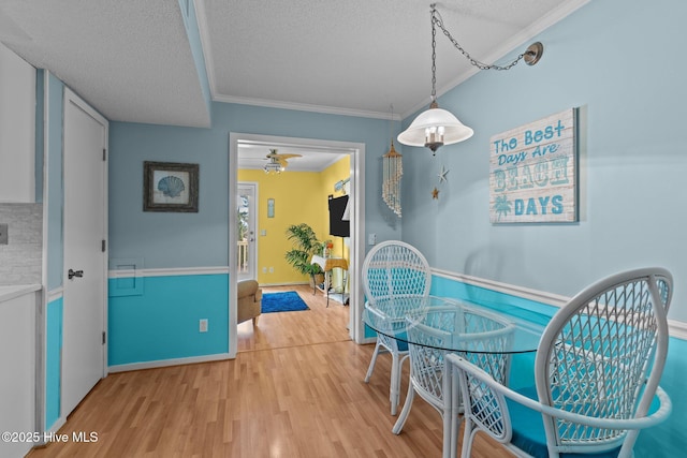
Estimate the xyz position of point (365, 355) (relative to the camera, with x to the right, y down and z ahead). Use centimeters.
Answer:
(21, 119, 318)

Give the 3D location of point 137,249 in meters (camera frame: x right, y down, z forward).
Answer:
(-1.75, 0.17, 2.88)

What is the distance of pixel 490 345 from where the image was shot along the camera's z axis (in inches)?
56.0

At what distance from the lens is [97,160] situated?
2.60m

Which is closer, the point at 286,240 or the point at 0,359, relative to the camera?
the point at 0,359

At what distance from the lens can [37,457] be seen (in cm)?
180

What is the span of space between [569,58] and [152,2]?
204 centimetres

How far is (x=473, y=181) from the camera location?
8.33 ft

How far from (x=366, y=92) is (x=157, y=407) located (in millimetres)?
2922

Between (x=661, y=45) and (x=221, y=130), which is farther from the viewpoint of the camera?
(x=221, y=130)

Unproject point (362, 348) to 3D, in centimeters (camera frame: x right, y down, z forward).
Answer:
(19, 119, 338)

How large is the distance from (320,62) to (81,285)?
232cm

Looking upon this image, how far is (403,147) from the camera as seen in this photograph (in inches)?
143

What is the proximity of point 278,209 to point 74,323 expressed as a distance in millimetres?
4735

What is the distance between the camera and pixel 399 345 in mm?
2172

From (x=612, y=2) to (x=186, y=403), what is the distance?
3370mm

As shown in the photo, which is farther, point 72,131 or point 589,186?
point 72,131

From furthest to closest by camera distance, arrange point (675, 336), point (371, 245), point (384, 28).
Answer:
point (371, 245) > point (384, 28) > point (675, 336)

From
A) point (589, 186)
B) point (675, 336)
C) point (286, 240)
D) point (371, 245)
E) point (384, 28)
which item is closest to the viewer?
point (675, 336)

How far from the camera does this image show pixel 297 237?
6.63m

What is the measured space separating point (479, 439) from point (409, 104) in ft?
9.13

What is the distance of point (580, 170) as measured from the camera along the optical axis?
1.78 m

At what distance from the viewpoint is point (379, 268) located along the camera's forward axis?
8.67ft
